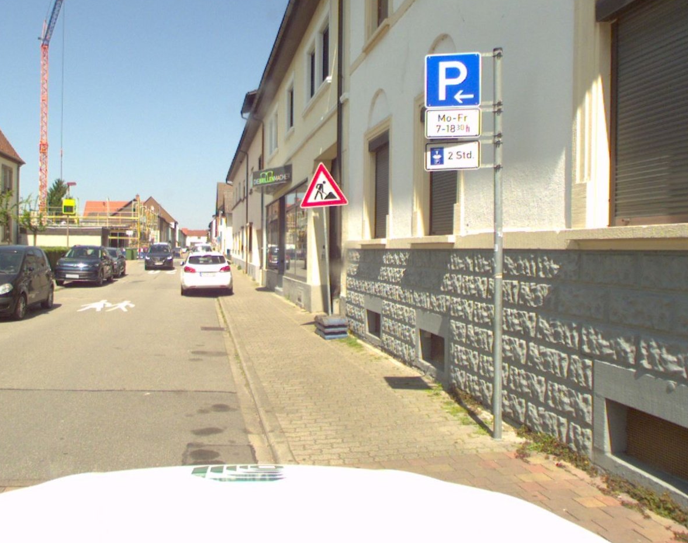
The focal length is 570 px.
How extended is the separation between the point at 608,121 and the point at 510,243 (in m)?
1.23

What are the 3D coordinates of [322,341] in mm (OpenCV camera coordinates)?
(-420, 1116, 9269)

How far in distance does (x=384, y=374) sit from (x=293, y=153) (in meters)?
10.2

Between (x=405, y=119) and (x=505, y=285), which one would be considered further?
(x=405, y=119)

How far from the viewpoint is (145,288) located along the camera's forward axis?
21.1 meters

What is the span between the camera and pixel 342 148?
34.6ft

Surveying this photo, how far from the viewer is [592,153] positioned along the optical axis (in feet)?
14.2

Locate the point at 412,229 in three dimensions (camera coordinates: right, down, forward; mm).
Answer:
(771, -517, 7319)

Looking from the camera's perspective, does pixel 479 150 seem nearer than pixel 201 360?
Yes

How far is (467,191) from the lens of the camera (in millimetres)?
5936

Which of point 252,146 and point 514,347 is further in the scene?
point 252,146

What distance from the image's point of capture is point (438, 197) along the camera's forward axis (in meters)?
6.97

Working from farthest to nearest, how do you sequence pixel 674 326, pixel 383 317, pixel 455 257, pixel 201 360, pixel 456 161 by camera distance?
pixel 383 317 > pixel 201 360 > pixel 455 257 > pixel 456 161 > pixel 674 326

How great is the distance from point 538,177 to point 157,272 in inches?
1205

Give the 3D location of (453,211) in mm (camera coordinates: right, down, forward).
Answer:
(1038, -603, 6085)

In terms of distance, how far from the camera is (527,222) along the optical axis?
4975 millimetres

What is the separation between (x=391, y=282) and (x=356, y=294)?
1752mm

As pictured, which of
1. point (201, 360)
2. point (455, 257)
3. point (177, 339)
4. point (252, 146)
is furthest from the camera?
point (252, 146)

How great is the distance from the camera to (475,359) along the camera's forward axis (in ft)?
18.9

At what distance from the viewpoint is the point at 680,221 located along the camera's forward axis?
3.72 metres

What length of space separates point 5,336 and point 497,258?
8370 millimetres

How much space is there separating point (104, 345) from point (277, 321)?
4.21m

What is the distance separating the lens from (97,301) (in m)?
15.8
